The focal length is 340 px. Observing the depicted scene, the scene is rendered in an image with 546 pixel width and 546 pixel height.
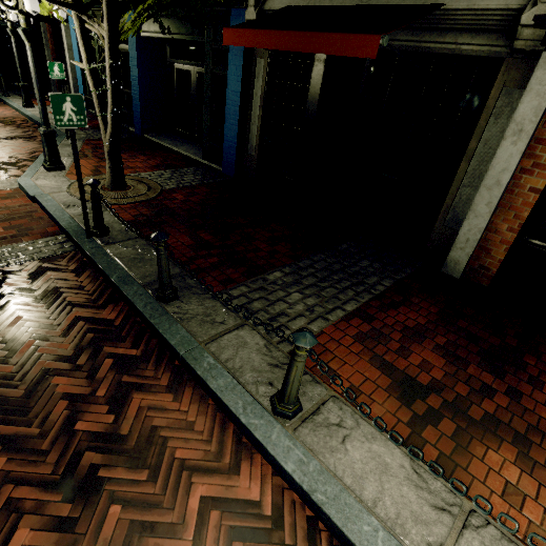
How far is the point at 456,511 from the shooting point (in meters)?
2.48

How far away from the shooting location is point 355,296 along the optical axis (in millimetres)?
4693

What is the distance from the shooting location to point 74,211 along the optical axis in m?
5.72

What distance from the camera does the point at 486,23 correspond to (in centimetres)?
454

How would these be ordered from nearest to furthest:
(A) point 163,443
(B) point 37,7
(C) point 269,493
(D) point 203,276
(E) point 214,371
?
(C) point 269,493
(A) point 163,443
(E) point 214,371
(D) point 203,276
(B) point 37,7

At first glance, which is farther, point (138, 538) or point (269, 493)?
point (269, 493)

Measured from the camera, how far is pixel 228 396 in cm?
300

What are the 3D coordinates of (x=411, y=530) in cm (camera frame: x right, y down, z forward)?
(93, 174, 233)

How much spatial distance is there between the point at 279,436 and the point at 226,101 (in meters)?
7.68

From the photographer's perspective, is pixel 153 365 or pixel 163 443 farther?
pixel 153 365

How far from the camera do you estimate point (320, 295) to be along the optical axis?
460 cm

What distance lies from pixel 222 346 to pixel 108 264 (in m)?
2.15

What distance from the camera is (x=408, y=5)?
4.93 meters

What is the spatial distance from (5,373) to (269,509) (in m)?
2.64

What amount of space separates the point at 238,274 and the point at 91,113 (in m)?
13.6

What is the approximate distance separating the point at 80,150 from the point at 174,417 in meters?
8.86

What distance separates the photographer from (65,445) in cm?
256

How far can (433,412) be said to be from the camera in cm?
324

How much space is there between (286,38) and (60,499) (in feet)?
19.2

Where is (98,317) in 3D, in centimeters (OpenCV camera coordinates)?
(-203, 52, 381)

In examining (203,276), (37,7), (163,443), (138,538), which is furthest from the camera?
(37,7)

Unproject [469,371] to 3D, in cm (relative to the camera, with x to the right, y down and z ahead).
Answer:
(213, 108, 377)
